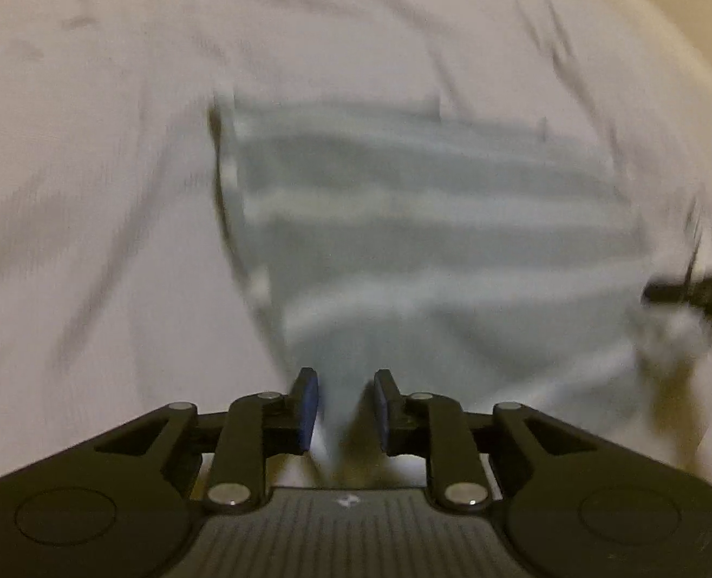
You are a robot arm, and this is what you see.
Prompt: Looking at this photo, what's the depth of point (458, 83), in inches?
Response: approximately 14.9 inches

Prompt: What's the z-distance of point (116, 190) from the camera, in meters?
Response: approximately 0.191 meters

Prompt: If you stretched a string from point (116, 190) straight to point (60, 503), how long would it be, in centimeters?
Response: approximately 18.9 centimeters

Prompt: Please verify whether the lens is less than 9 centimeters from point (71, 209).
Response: no

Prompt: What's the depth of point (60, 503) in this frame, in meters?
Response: approximately 0.047 meters

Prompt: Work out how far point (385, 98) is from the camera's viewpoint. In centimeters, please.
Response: approximately 31.5 centimeters

